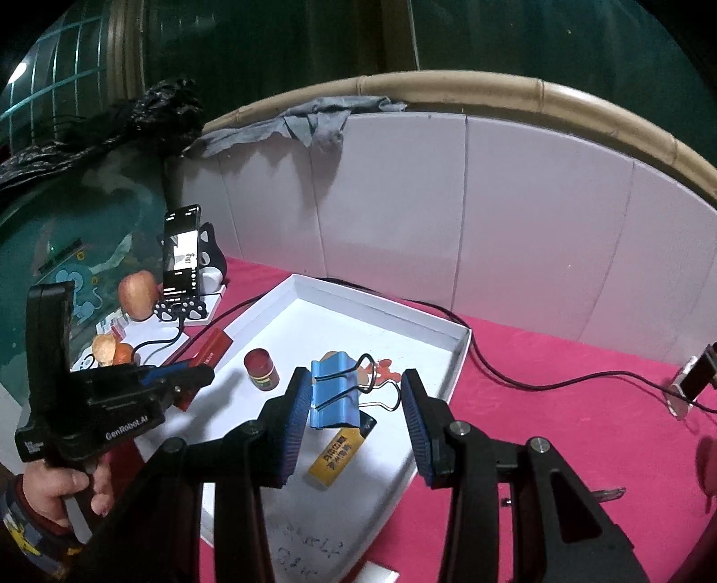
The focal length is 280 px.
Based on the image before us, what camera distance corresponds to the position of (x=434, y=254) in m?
0.33

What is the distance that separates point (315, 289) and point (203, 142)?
0.33 metres

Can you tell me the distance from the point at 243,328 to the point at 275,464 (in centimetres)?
28.7

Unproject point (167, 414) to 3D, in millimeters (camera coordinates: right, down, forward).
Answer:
(-223, 131, 250)

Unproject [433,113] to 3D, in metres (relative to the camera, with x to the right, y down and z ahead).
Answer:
(0.081, -0.198, 0.232)

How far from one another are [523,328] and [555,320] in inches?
1.86

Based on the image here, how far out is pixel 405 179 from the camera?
0.29 m

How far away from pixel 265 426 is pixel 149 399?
0.12 m

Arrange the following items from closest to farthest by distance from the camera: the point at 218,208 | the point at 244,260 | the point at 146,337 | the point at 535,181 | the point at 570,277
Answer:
the point at 535,181
the point at 570,277
the point at 146,337
the point at 218,208
the point at 244,260

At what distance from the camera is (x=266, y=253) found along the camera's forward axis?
0.47 m

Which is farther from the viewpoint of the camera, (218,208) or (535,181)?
(218,208)

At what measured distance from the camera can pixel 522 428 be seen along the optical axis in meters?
0.22

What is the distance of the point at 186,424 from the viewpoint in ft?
0.79

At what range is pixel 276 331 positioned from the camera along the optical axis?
35.4 cm

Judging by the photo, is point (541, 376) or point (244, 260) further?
point (244, 260)

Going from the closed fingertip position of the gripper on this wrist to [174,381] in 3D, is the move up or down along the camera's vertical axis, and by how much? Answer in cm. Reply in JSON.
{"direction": "down", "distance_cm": 2.2}

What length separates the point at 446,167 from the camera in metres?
0.26

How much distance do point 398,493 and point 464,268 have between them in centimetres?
26.0

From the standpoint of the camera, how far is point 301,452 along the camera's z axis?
0.737 ft

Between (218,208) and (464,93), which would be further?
(218,208)

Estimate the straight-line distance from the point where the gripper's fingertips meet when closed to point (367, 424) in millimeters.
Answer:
127

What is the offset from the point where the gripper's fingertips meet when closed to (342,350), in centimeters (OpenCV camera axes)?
(-1.7, 2.0, 19.4)

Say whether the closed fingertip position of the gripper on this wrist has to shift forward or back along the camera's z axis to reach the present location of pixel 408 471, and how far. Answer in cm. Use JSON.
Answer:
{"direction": "forward", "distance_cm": 6.9}

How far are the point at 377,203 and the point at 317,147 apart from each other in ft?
0.33

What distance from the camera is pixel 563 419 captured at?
210 mm

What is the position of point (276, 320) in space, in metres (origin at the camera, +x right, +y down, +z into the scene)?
(-0.110, 0.025, 0.371)

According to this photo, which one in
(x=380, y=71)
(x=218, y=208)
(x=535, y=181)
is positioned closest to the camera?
(x=535, y=181)
